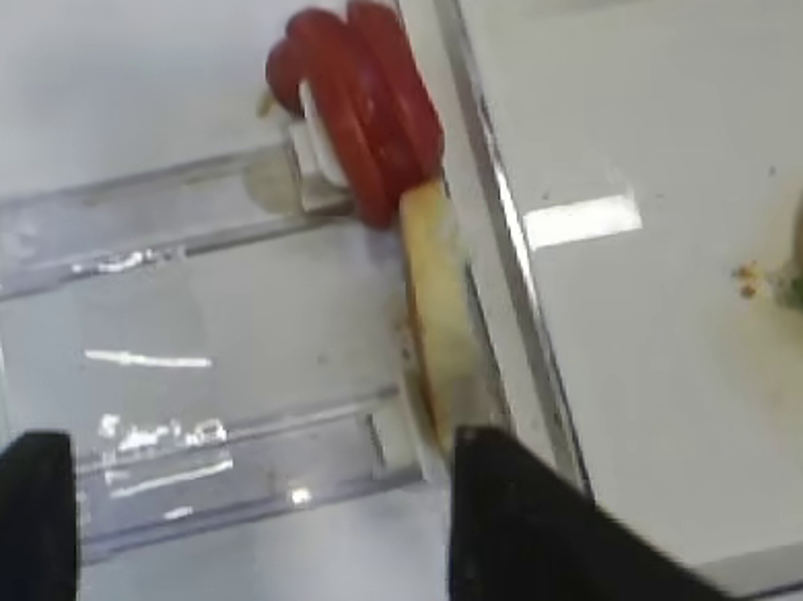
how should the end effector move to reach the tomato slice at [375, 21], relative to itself Right by 4.1 cm; up by 2.4 cm; forward by 24.0 cm
